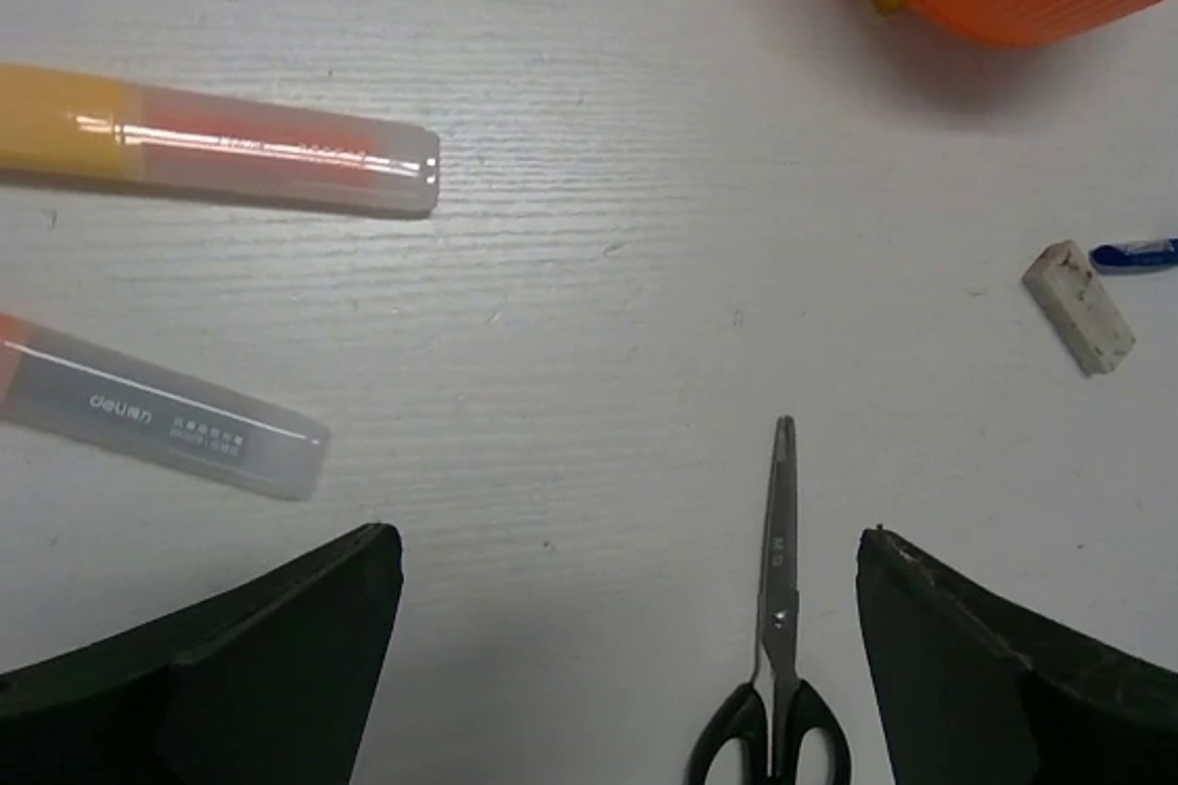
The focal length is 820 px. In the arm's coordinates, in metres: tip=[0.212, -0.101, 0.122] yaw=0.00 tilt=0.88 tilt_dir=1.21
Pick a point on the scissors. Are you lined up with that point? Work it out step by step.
Scissors: at (775, 656)
Going straight down, the gripper lands at: (495, 479)
Gap right in the picture ~ 0.099 m
Gap up in the picture ~ -0.067 m
Picture right, in the arm's axes = (cos(yaw), sin(yaw)) = (cos(0.00), sin(0.00)) = (1.000, 0.000)
Picture up, in the arm's axes = (-sin(yaw), cos(yaw)) = (0.000, 1.000)
Move = gap right * picture right + gap up * picture up = 0.099 * (1.000, 0.000) + (-0.067) * (0.000, 1.000) = (0.099, -0.067) m
Target = tip + move = (0.212, -0.101) + (0.099, -0.067) = (0.311, -0.168) m
Length of the move = sqrt(0.099**2 + (-0.067)**2) = 0.120 m
Lined up (within 0.02 m)? 0.120 >= 0.02, so no
